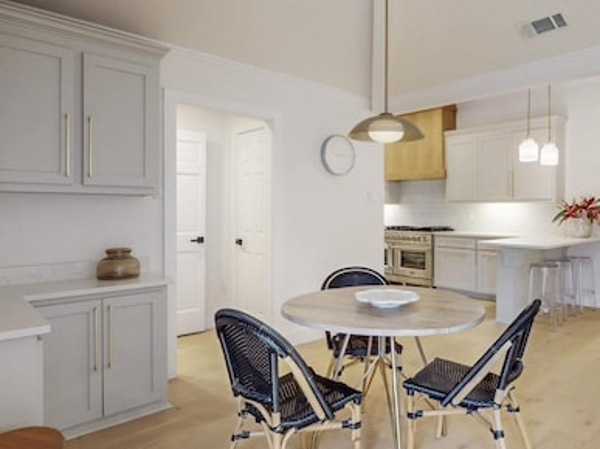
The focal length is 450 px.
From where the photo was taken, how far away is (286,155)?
163 inches

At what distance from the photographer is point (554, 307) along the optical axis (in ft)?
14.9

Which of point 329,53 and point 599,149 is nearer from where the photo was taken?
point 329,53

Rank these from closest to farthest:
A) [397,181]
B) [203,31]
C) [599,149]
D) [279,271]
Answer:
[203,31] → [279,271] → [599,149] → [397,181]

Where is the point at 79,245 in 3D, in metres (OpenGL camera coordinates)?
(-1.38, -0.13, -3.16)

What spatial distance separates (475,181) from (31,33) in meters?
5.09

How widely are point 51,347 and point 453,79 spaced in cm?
370

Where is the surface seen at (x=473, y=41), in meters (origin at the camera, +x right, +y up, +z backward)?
(1.41, 1.49, -3.40)

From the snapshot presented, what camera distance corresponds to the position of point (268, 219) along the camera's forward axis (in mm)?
4277

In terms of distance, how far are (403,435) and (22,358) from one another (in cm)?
177

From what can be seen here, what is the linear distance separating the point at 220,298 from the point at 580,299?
13.9 feet

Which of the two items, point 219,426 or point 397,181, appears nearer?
point 219,426

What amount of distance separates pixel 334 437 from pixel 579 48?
324 centimetres

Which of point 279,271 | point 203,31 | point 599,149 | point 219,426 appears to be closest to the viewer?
point 219,426

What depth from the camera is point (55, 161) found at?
2766 mm

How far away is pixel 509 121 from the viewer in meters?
5.62

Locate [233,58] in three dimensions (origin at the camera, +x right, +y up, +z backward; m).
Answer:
(-0.51, 1.34, -3.69)

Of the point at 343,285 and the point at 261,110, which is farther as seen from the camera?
the point at 261,110

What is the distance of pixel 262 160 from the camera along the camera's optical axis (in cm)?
443

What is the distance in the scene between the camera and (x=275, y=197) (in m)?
4.09

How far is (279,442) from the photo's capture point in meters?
1.81

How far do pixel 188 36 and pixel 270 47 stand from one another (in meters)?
0.63

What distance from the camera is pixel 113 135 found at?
2.93 meters
